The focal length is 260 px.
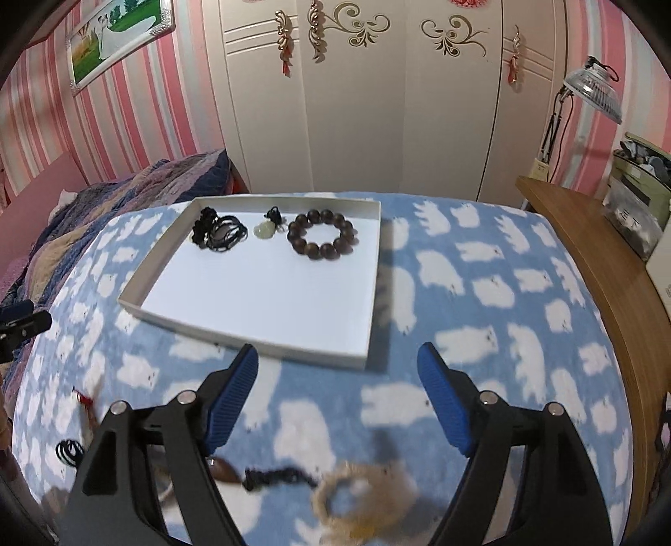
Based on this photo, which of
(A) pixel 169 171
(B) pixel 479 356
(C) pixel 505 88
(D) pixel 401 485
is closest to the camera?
(D) pixel 401 485

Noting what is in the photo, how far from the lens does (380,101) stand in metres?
0.841

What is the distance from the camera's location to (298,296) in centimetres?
29.6

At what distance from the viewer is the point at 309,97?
2.765ft

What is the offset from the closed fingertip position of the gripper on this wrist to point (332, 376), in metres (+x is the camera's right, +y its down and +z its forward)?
(-0.004, 0.058, 0.104)

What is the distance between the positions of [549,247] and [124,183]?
217.5 centimetres

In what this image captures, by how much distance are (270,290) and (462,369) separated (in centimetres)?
23.3

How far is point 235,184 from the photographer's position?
1.120 m

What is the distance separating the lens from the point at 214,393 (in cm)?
7.2

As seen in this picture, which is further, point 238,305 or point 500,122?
point 500,122

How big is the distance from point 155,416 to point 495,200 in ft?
4.598

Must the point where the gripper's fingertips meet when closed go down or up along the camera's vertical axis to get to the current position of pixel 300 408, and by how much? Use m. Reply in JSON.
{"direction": "down", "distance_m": 0.084}

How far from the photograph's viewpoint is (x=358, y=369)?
0.236 metres

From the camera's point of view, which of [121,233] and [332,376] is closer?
[332,376]

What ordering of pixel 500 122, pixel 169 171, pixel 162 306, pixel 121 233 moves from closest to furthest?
pixel 162 306
pixel 121 233
pixel 500 122
pixel 169 171

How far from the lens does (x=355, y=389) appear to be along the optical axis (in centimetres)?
22.4

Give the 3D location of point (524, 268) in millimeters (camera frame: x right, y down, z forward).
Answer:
(274, -11, 303)

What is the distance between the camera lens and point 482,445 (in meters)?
0.050

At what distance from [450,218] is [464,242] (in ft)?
0.195

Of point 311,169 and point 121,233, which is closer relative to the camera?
point 121,233

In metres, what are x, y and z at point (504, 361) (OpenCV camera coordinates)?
(0.181, 0.091, 0.223)

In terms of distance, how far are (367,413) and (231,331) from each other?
6.62 inches

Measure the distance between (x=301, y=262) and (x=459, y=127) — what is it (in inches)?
38.55

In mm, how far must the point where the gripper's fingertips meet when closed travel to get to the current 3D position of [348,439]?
122

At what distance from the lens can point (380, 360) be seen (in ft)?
0.792

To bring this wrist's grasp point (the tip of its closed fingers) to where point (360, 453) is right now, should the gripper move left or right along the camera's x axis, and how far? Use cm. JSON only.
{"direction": "right", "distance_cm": 2.0}

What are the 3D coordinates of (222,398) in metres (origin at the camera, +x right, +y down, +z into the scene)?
(-0.037, 0.040, 0.072)
